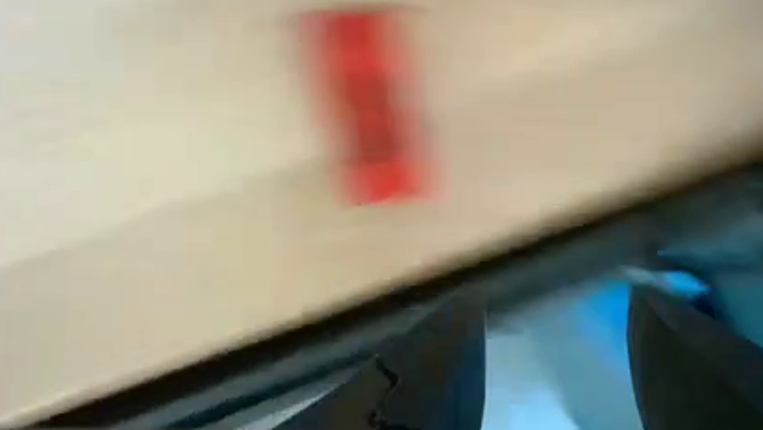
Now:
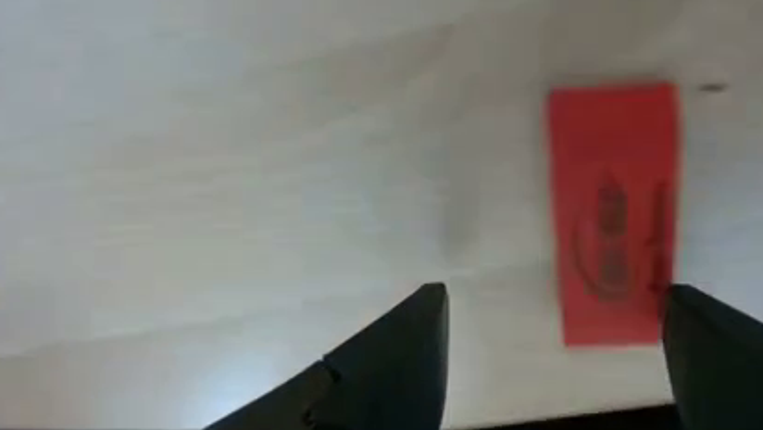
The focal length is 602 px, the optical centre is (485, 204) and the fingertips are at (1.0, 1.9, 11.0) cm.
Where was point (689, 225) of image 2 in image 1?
[433, 101]
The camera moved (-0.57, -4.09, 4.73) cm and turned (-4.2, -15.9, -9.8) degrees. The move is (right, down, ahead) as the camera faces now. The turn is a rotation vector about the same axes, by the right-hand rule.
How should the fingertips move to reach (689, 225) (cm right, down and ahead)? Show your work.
Same point in image 1: (433, 101)
Lens distortion: small
Without the rotation = (433, 101) rotated by (4.2, 15.9, 9.8) degrees = (624, 59)
Shift in y = 59 - 225 = -166 px
Pixels from centre = 59 - 204 = -145 px
Depth = (focal length * move down - pixels from centre * move ahead) / shift = (602 * (-4.09) - (-145) * 4.73) / (-166) = (-2462.18 - (-685.85)) / (-166) = -1776.33 / (-166) = 10.7 cm
Right of the camera = (x - centre x) * depth / focal length = (689 - 485) * 10.7 / 602 = 3.6 cm
Down from the camera = (y - centre y) * depth / focal length = (225 - 204) * 10.7 / 602 = 0.4 cm
From the fingertips = (right, down, depth) - fingertips = (3.6, 0.4, 10.7) - (1.0, 1.9, 11.0) = (2.6, -1.5, -0.3) cm
Would the fingertips close on that exact spot? maybe
